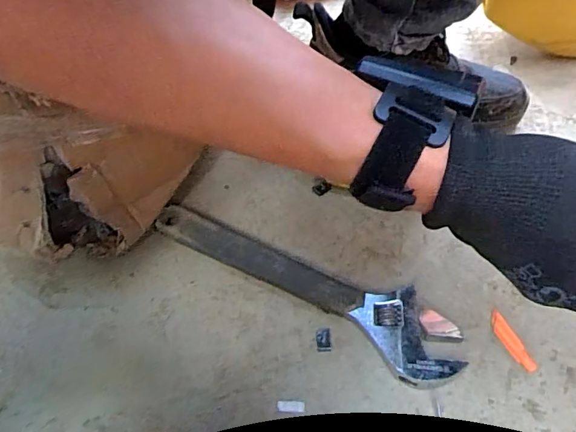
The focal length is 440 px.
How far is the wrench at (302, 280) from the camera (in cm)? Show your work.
Edges: (168, 205), (451, 379)
Actual span across the line of sight ≈ 29.0 cm
Span in the image = √((451 - 168)² + (379 - 205)²) = 332 px
Depth = focal length × actual span / span in the image = 440 × 29.0 / 332 = 38.4 cm
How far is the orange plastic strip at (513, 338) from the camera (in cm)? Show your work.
Edges: (491, 313), (534, 371)
Actual span across the line of sight ≈ 5.7 cm
Span in the image = √((534 - 491)² + (371 - 313)²) = 72 px
Depth = focal length × actual span / span in the image = 440 × 5.7 / 72 = 34.8 cm
